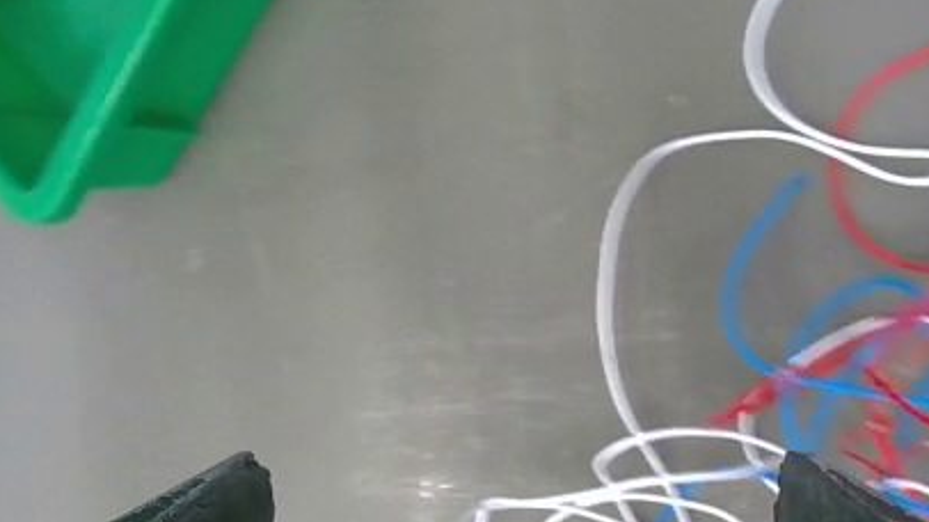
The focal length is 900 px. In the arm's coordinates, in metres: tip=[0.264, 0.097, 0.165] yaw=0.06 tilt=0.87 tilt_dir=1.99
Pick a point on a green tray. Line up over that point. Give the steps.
Green tray: at (74, 60)
Going straight down, the gripper lands at: (709, 379)
Gap right in the image: about -0.263 m
Gap up in the image: about 0.122 m
Image right, in the arm's axes = (cos(yaw), sin(yaw)) = (cos(0.06), sin(0.06)) = (0.998, 0.060)
Image up, in the arm's axes = (-sin(yaw), cos(yaw)) = (-0.060, 0.998)
Move = gap right * image right + gap up * image up = -0.263 * (0.998, 0.060) + 0.122 * (-0.060, 0.998) = (-0.270, 0.106) m
Target = tip + move = (0.264, 0.097) + (-0.270, 0.106) = (-0.006, 0.203) m
Distance to move = sqrt((-0.270)^2 + 0.106^2) = 0.290 m
Lined up before the move (within 0.02 m)? 0.290 >= 0.02, so no
